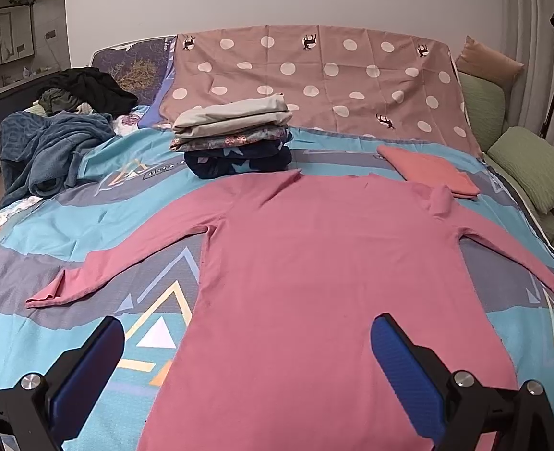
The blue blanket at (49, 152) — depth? approx. 0.708 metres
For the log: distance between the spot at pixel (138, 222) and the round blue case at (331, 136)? not in frame
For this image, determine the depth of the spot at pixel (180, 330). approx. 0.287 metres
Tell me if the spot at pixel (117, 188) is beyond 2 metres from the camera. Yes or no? no
